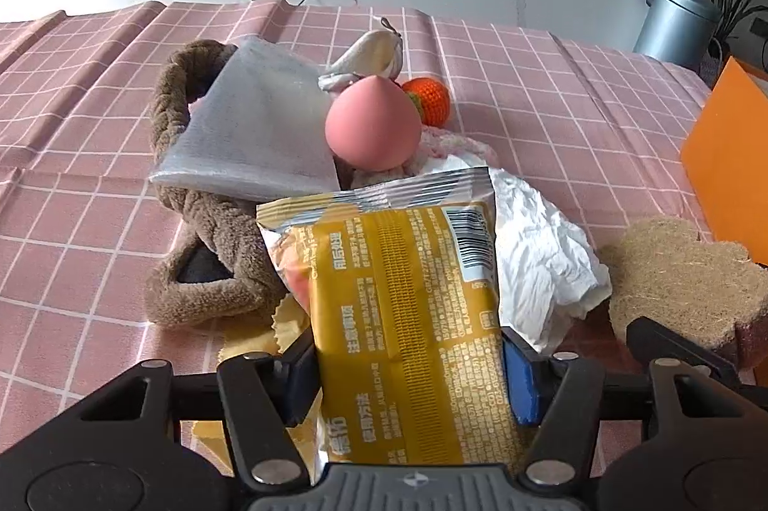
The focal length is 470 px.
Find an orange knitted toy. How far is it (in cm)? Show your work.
Pixel: (435, 102)
Edges: (417, 77), (445, 121)
Apparent span = √((445 - 417)² + (121 - 77)²) = 52 px
Real span ≈ 3.8 cm
Distance from the camera = focal length · real span / apparent span = 470 · 3.8 / 52 = 34.3 cm
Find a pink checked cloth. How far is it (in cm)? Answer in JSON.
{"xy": [39, 223], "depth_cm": 23.5}
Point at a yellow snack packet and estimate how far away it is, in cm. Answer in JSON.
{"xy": [397, 286], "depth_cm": 13.6}
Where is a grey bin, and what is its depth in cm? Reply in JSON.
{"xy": [682, 20], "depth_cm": 123.6}
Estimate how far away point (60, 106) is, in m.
0.314
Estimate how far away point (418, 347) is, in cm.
12.9
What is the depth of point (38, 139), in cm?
28.4
